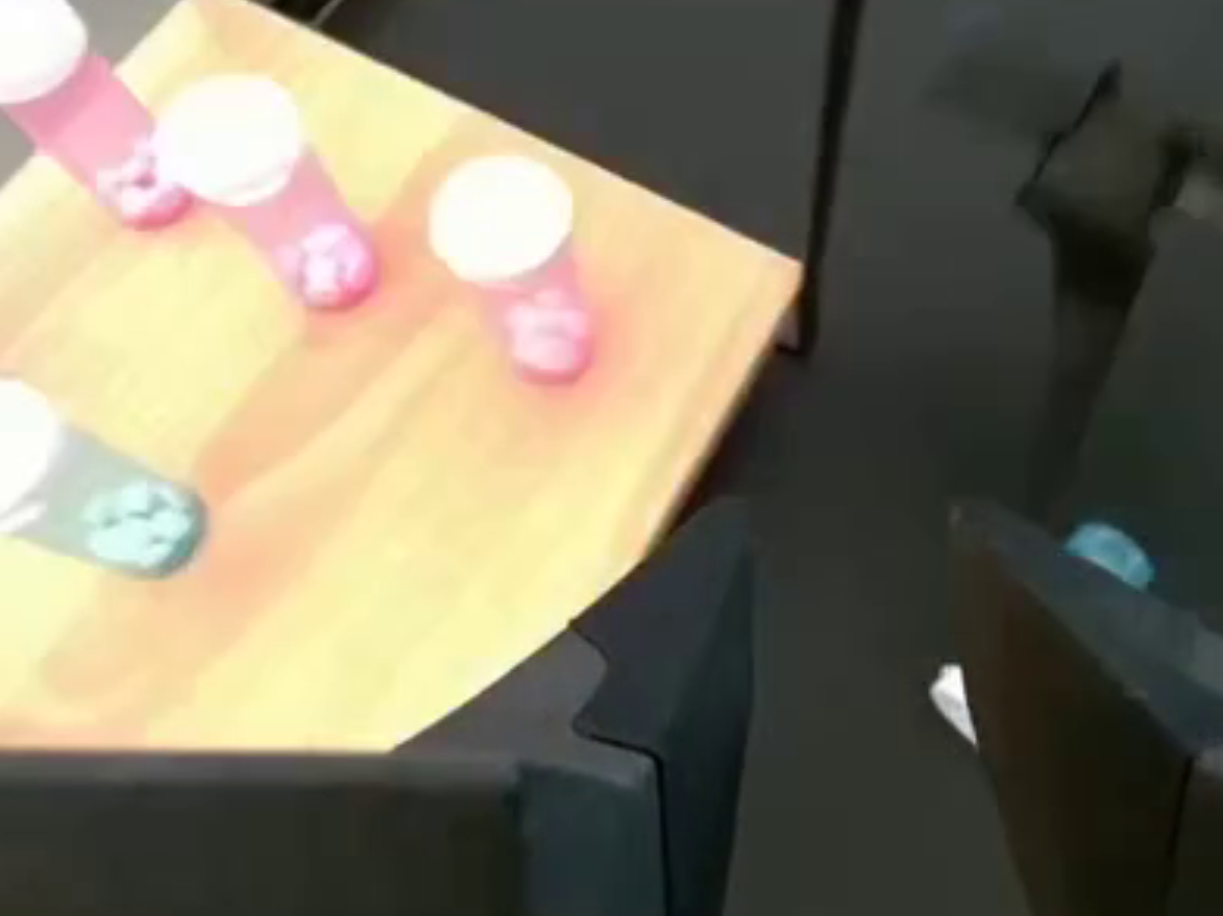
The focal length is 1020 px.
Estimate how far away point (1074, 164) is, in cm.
19.7
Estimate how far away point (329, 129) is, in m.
0.270
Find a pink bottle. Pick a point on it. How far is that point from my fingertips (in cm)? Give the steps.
Where the fingertips would meet: at (849, 556), depth ≈ 11.0 cm
Pink bottle: at (236, 154), depth ≈ 19.5 cm
Ahead = object depth - fingertip depth = 19.5 - 11.0 = 8.5 cm
Right of the fingertips ≈ -11.1 cm
Down from the fingertips ≈ -6.3 cm
Distance = √(ahead² + right² + down²) = √(8.5² + (-11.1)² + (-6.3)²) = 15.3 cm
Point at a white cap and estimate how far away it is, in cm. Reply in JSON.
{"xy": [7, 29], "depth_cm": 20.5}
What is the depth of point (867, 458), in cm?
28.7
